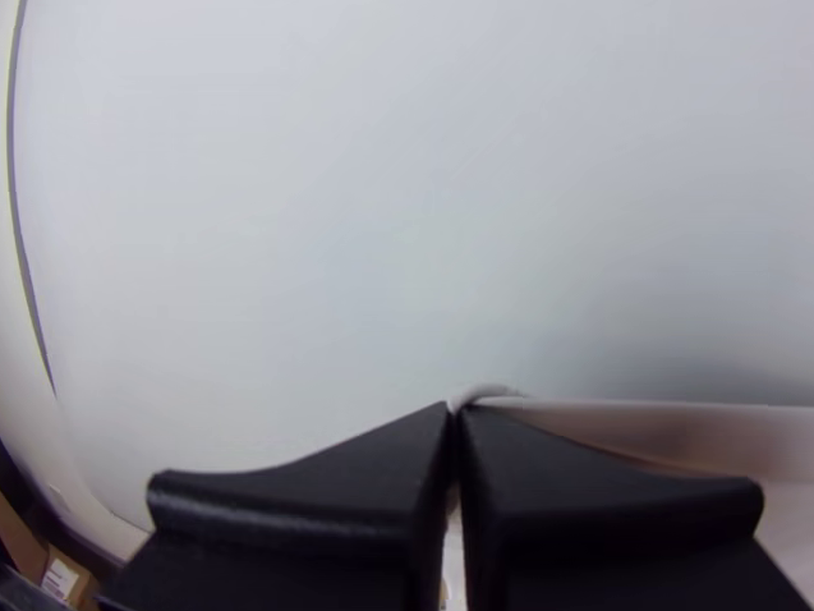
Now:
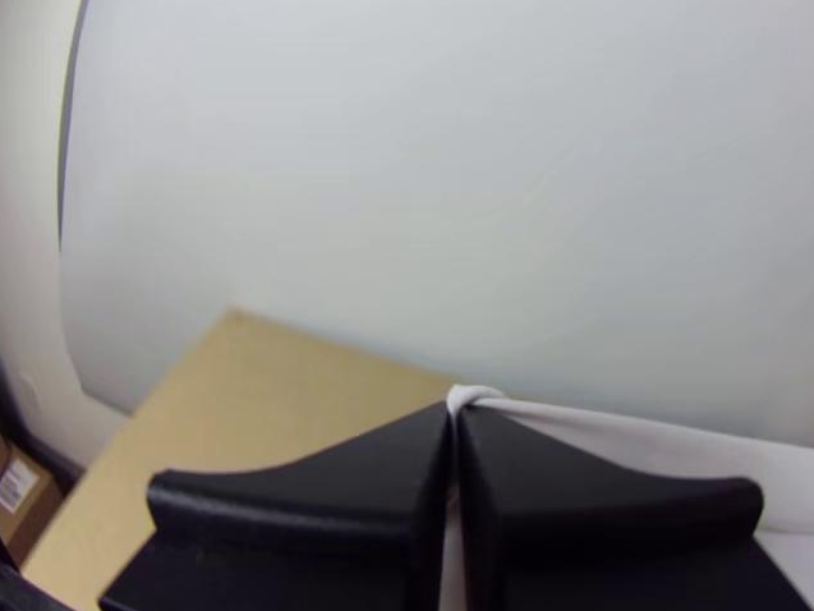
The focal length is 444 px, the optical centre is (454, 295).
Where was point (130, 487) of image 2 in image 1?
out of view
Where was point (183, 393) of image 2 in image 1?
hidden
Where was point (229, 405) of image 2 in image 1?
out of view
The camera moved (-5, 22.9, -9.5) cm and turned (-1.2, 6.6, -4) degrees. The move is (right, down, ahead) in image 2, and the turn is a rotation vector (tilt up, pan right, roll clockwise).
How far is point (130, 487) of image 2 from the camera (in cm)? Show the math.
Same point in image 1: out of view, so can't triangulate
Depth by eye: about 29.8 cm
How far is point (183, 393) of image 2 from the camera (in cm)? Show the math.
Same point in image 1: hidden, so can't triangulate
Depth by eye: about 42.8 cm
